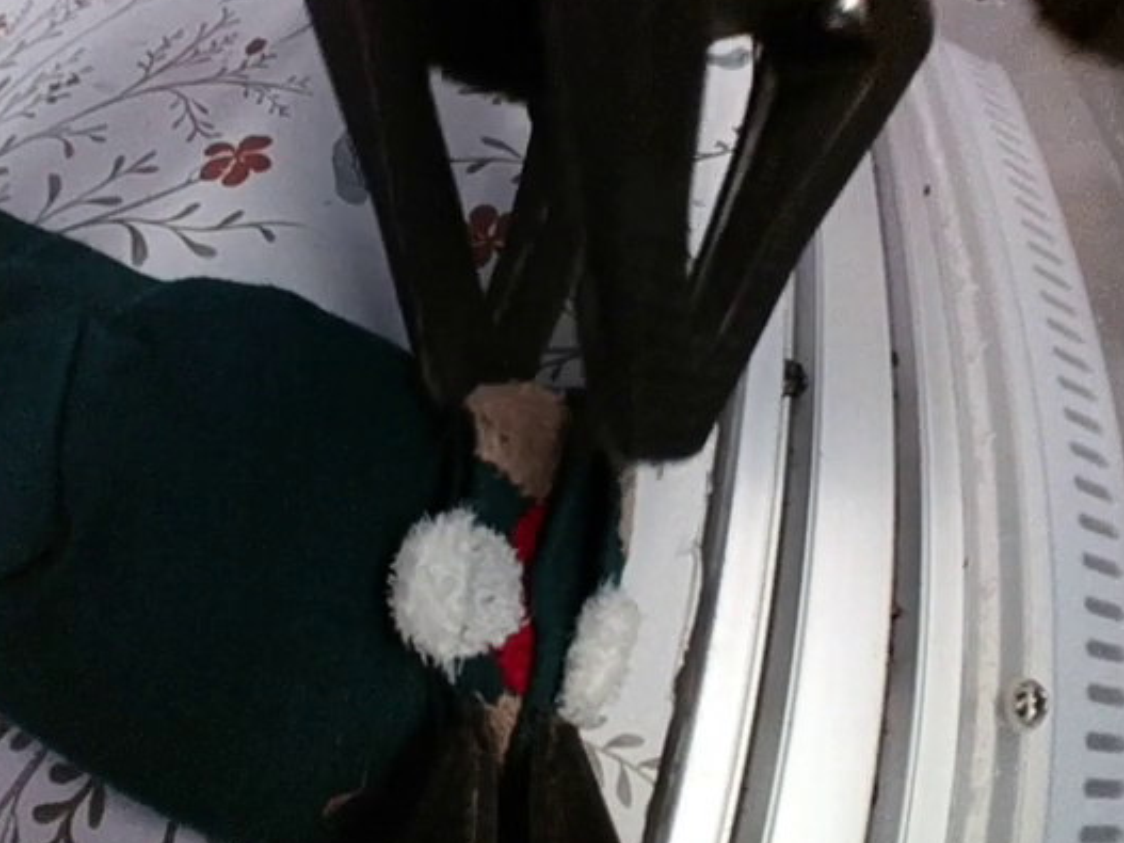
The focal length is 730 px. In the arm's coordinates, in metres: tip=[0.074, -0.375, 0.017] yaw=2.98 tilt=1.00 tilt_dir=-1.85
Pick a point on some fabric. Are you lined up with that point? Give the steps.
Fabric: at (116, 502)
Spot straight below the gripper: (514, 753)
Offset right in the picture: about -0.064 m
Offset up in the picture: about 0.033 m
Picture right, in the arm's axes = (cos(yaw), sin(yaw)) = (cos(2.98), sin(2.98)) = (-0.987, 0.161)
Picture up, in the arm's axes = (-sin(yaw), cos(yaw)) = (-0.161, -0.987)
Move = offset right * picture right + offset up * picture up = -0.064 * (-0.987, 0.161) + 0.033 * (-0.161, -0.987) = (0.058, -0.043) m
Target = tip + move = (0.074, -0.375) + (0.058, -0.043) = (0.132, -0.418) m
Distance to move = sqrt(0.058^2 + (-0.043)^2) = 0.072 m
Lined up (within 0.02 m)? 0.072 >= 0.02, so no
